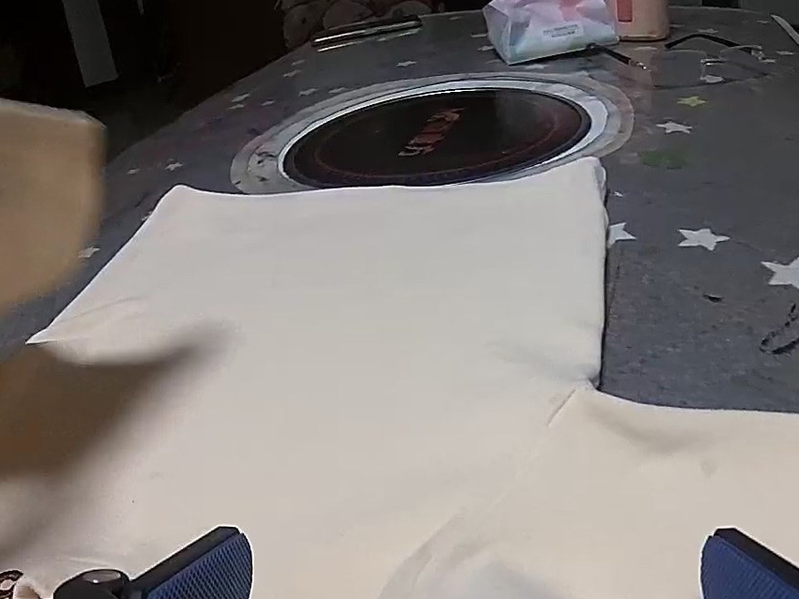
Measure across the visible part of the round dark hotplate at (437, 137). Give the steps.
Actual span ≈ 23.5 cm
Edge pixels: (283, 160), (588, 116)
Span in pixels = √((588 − 283)² + (160 − 116)²) = 308 px
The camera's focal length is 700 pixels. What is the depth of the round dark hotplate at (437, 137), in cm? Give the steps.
Distance = focal length × actual span / span in pixels = 700 × 23.5 / 308 = 53.4 cm
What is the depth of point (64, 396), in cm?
26.6
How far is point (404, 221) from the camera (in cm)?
36.0
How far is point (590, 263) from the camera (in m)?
0.298
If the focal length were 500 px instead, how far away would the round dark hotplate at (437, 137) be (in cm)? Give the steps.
Distance = focal length × actual span / span in pixels = 500 × 23.5 / 308 = 38.1 cm
